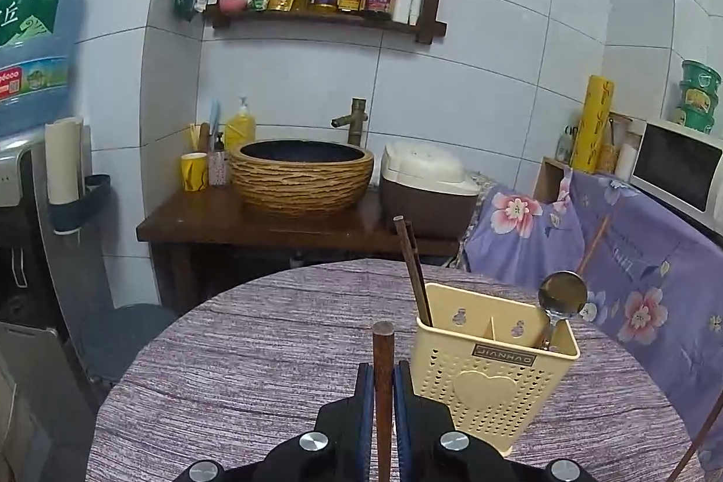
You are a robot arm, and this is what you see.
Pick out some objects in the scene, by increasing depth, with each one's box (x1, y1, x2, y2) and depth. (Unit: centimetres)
1. cream plastic utensil basket: [410, 283, 580, 455]; 27.7 cm
2. metal ladle: [536, 271, 587, 350]; 28.7 cm
3. rice cooker: [380, 141, 480, 239]; 74.1 cm
4. woven vessel sink: [229, 140, 373, 215]; 74.3 cm
5. yellow cup: [180, 152, 208, 192]; 90.7 cm
6. yellow soap bottle: [224, 96, 256, 151]; 97.9 cm

